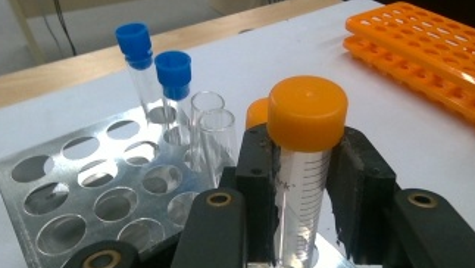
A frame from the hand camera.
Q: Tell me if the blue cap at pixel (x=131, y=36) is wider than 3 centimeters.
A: no
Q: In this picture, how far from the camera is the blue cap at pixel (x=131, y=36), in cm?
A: The blue cap at pixel (x=131, y=36) sits about 15.1 centimeters away.
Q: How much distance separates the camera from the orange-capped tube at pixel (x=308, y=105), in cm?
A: About 8.8 centimeters from the camera.
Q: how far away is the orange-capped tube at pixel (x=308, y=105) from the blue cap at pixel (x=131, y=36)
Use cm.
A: Looks like 10.7 centimeters.
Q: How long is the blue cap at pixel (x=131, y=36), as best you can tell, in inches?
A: 0.9 inches.
